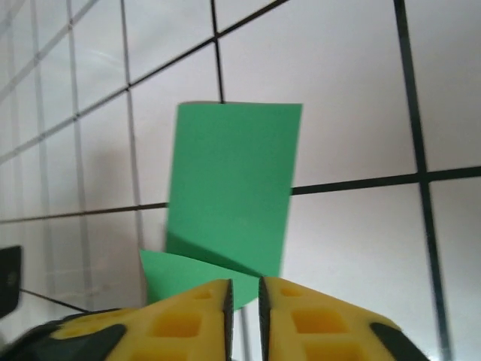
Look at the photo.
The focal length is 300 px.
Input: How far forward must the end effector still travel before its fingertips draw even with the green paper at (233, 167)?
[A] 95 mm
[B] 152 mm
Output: A
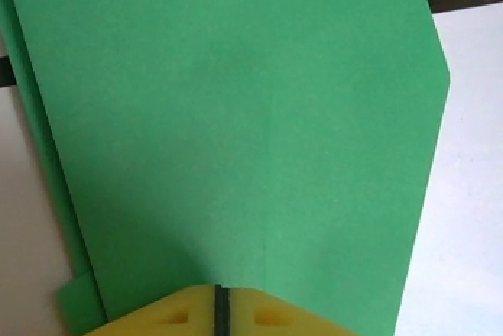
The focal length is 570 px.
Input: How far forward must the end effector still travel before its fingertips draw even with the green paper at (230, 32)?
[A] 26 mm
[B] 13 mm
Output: A
